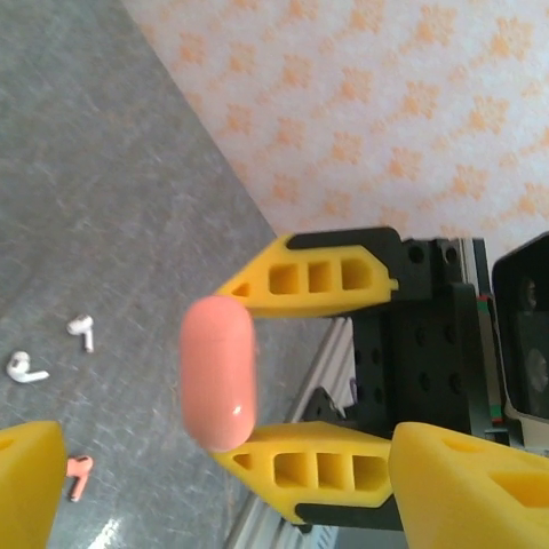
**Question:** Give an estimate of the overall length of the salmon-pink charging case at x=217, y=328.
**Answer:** 43 mm.

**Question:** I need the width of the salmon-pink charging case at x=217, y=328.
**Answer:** 20 mm.

